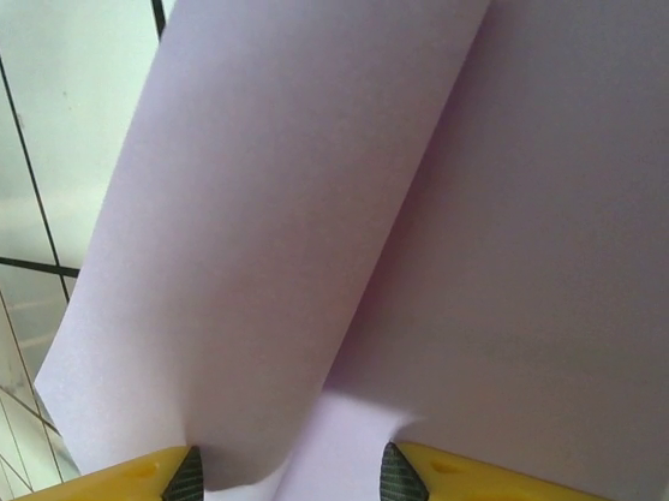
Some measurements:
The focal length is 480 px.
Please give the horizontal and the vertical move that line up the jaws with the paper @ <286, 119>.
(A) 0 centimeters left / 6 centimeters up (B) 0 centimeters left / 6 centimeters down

A

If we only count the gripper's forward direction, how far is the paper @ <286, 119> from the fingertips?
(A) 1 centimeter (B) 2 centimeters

A

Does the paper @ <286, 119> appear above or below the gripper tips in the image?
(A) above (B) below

A

